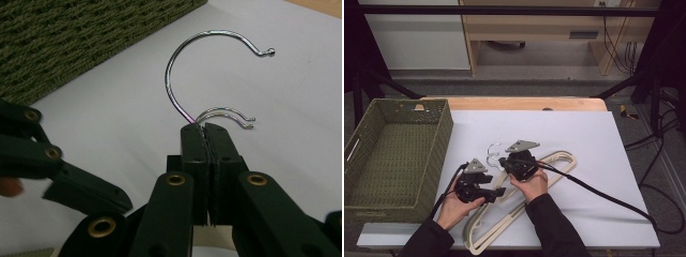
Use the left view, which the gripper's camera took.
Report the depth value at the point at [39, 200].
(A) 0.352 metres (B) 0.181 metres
B
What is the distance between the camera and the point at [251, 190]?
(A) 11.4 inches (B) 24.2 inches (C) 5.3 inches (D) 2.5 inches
D
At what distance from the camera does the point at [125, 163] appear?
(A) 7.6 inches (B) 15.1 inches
A
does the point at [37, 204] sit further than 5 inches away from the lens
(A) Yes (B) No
A
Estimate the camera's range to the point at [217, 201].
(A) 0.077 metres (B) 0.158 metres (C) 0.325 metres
A
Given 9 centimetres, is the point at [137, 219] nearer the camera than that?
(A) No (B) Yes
B
